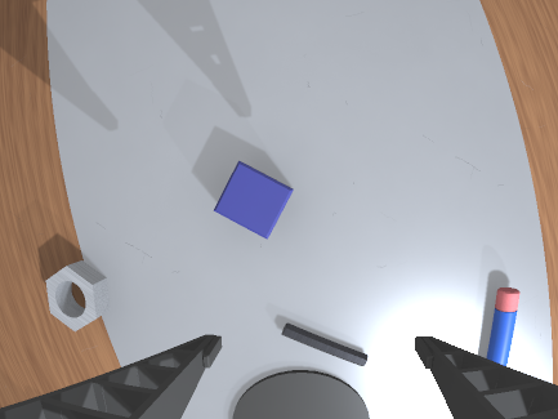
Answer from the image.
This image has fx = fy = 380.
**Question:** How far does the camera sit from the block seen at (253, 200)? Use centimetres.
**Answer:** It's roughly 20.4cm from the lens.

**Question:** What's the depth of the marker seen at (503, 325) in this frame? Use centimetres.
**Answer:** It's 21.1cm away.

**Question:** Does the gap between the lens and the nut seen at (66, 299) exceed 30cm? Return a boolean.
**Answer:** false

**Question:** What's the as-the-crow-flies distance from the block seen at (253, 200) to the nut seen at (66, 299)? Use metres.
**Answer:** Estimated: 0.152m.

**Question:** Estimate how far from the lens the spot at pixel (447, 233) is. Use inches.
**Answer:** Its depth is about 8.8in.

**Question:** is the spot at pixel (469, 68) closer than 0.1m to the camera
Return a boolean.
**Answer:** false

